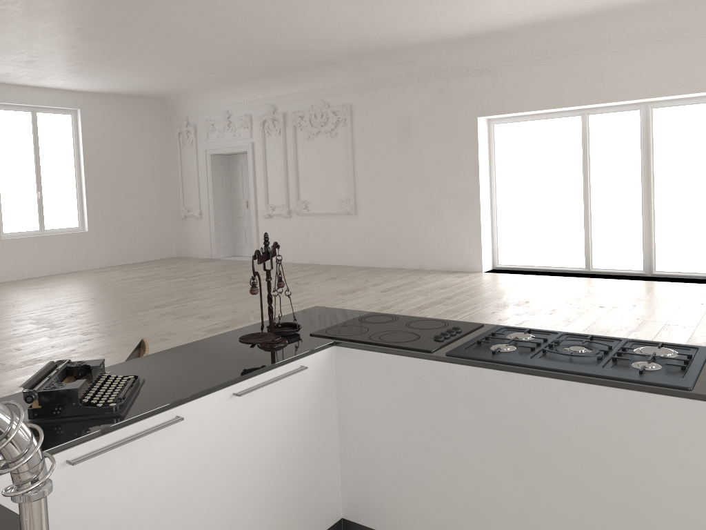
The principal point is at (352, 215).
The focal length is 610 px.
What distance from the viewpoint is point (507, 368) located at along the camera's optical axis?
218cm

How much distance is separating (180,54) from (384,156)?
3.94 meters

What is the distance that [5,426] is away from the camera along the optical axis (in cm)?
36

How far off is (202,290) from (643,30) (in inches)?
298

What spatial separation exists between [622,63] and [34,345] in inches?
331

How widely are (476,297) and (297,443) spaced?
5.94 meters

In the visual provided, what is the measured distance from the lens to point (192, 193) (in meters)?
14.5

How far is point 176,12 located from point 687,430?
24.2ft

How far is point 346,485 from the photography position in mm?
2646

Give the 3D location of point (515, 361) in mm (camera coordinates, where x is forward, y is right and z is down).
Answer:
(2207, 588, 525)

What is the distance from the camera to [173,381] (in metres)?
2.17

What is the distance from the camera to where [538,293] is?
26.8 feet

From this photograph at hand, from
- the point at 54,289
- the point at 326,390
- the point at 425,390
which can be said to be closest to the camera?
the point at 425,390

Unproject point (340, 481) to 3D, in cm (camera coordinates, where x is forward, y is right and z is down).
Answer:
(266, -5, 116)

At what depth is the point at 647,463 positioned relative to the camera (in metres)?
1.92

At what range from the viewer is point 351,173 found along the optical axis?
11.7m

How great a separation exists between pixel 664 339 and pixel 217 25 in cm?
660

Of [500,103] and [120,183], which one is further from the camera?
[120,183]

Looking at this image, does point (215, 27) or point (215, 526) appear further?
point (215, 27)

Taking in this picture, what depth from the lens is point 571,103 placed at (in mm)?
9219

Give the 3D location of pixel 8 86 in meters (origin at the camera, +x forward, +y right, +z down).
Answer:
(11.87, -6.71, -2.52)

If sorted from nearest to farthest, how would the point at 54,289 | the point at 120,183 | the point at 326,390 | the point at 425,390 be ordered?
the point at 425,390
the point at 326,390
the point at 54,289
the point at 120,183

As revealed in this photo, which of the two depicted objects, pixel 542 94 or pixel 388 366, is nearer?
pixel 388 366
